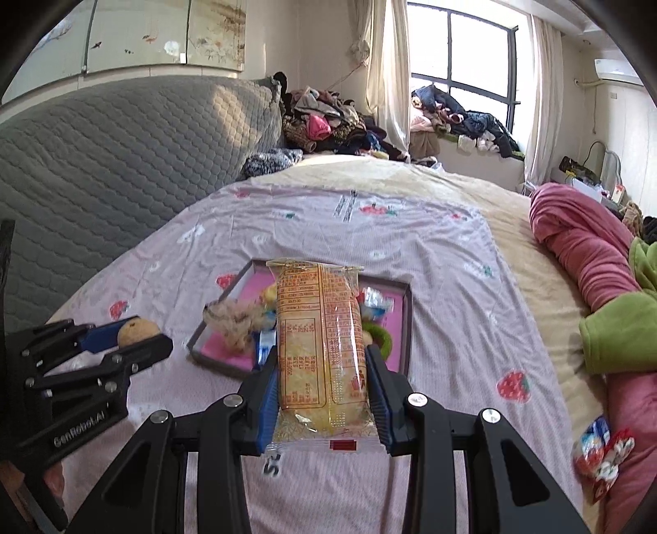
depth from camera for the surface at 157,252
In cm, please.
The distance from the camera to the surface at 157,252 comes out to 54.7 cm.
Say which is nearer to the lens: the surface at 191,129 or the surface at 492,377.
For the surface at 191,129 versus the surface at 492,377, closer to the camera is the surface at 492,377.
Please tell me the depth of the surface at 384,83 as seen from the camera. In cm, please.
Along the camera's viewing axis, the surface at 384,83 is 175.6 cm out.
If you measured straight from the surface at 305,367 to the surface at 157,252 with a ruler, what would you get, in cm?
Measured point to point, the surface at 305,367 and the surface at 157,252 are 63.4 cm apart.
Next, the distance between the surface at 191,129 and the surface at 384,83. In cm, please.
Between the surface at 191,129 and the surface at 384,83, the distance is 194.9 cm.
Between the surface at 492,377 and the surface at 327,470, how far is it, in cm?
The 3D distance between the surface at 327,470 and the surface at 492,377 comes to 26.6 cm.
